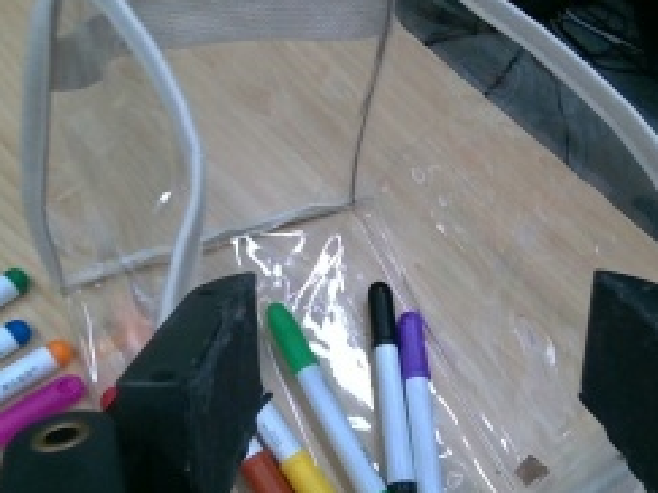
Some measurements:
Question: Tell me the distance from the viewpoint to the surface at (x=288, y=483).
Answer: The surface at (x=288, y=483) sits about 0.303 metres away.

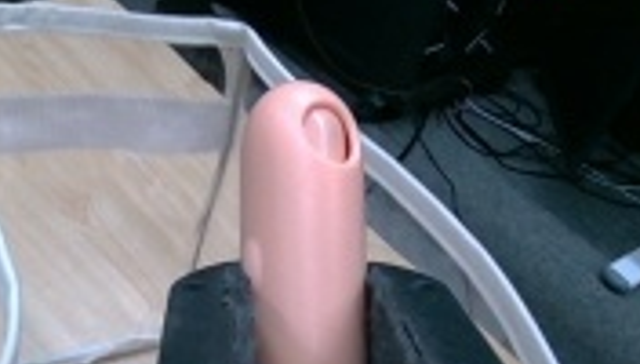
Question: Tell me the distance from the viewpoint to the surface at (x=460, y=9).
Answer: The surface at (x=460, y=9) sits about 1.906 metres away.

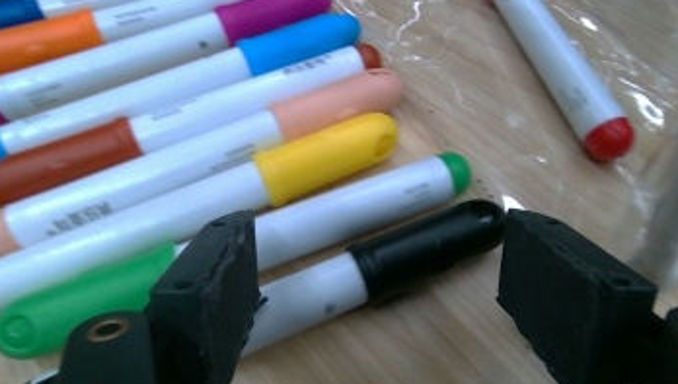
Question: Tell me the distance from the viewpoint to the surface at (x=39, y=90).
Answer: The surface at (x=39, y=90) sits about 0.145 metres away.

